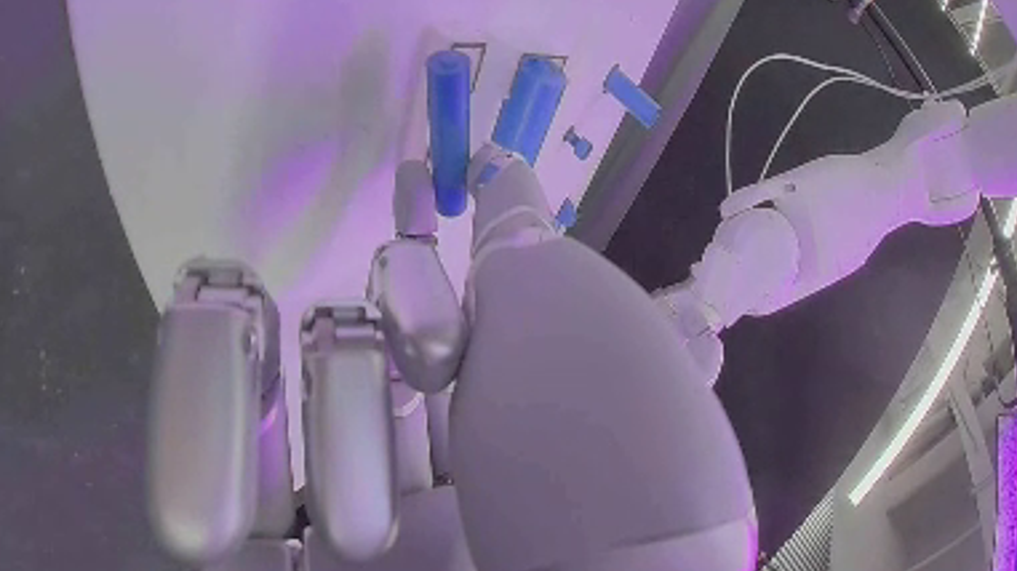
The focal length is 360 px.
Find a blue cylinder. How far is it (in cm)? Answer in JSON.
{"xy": [540, 84], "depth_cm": 14.9}
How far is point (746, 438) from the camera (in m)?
0.87
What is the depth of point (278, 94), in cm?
9.5
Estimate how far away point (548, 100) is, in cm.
15.5
